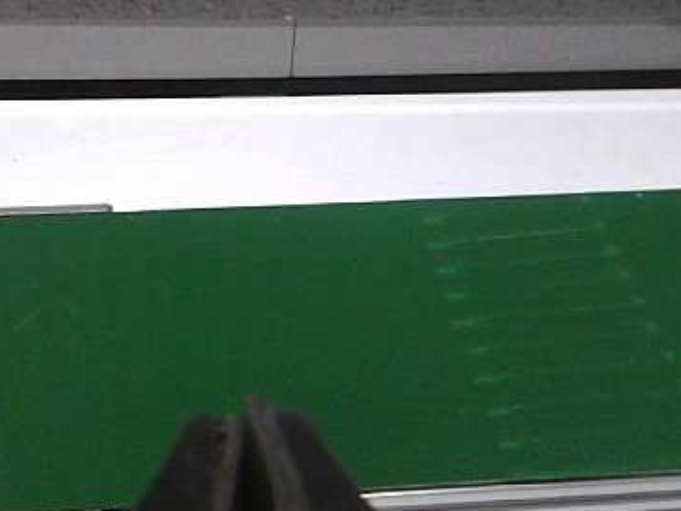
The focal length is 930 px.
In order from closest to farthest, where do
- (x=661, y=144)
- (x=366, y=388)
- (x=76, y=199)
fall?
(x=366, y=388) < (x=76, y=199) < (x=661, y=144)

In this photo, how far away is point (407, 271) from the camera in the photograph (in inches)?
15.66

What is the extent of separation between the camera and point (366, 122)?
58.8 centimetres

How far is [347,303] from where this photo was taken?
1.251 feet

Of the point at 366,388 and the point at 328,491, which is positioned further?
the point at 366,388

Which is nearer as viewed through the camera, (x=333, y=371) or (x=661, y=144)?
(x=333, y=371)

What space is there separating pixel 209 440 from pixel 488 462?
0.24 meters

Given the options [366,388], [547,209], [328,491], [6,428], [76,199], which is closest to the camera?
[328,491]

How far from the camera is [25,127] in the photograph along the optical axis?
554 millimetres

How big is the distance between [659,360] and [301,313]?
0.455ft

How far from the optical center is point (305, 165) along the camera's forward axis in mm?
552

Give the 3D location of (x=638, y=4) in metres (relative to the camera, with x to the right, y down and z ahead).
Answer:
(0.178, -0.151, 0.589)

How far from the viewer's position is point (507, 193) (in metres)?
0.55

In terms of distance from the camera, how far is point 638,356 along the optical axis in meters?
0.38

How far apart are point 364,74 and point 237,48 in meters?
0.09

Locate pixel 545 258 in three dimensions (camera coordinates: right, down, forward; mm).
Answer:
(87, 1, 412)

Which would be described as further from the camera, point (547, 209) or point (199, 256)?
point (547, 209)

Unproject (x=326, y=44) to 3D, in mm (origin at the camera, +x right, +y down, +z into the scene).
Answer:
(-9, -132, 587)

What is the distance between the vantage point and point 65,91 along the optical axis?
0.58m

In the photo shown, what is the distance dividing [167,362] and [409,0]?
1.003 feet

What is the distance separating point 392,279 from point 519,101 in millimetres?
266

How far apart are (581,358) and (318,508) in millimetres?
299

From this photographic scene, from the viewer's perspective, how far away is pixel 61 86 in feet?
1.91
